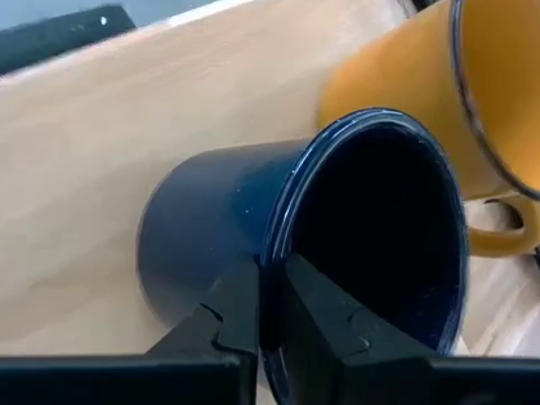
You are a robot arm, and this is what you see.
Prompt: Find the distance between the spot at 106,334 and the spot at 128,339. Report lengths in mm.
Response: 10

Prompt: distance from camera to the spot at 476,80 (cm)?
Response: 25.0

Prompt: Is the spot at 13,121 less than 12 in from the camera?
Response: yes

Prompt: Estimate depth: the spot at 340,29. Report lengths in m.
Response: 0.272

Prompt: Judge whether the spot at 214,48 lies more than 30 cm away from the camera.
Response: no

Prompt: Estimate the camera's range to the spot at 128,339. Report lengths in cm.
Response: 17.5

